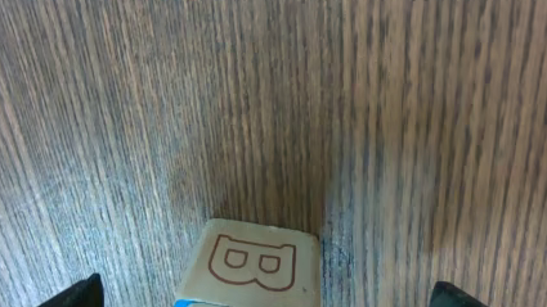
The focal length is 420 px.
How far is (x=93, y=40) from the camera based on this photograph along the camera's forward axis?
9.3 centimetres

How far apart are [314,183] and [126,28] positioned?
56 millimetres

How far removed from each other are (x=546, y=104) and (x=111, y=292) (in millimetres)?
124

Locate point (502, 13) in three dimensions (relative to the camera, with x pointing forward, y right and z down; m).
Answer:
(0.084, 0.046, -0.028)

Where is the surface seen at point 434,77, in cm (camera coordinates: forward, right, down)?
(9.1, 3.5, -1.6)

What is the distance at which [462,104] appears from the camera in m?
0.092

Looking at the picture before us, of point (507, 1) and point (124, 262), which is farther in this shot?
point (124, 262)

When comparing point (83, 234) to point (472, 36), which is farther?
point (83, 234)

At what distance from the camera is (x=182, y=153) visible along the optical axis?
10.3 centimetres

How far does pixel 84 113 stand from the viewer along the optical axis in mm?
101

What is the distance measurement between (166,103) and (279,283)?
0.159ft

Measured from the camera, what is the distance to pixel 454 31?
86 mm

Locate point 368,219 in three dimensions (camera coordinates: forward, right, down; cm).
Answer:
(10.6, 2.4, 1.6)

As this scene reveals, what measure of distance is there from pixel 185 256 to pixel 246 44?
2.40 inches

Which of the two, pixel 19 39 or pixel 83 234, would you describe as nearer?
pixel 19 39

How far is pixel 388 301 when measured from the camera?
11.5cm

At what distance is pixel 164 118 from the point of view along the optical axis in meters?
0.100

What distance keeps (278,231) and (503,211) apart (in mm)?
55

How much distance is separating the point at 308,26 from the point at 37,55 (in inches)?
2.49

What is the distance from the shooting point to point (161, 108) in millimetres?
99

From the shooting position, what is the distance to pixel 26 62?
9.7 centimetres
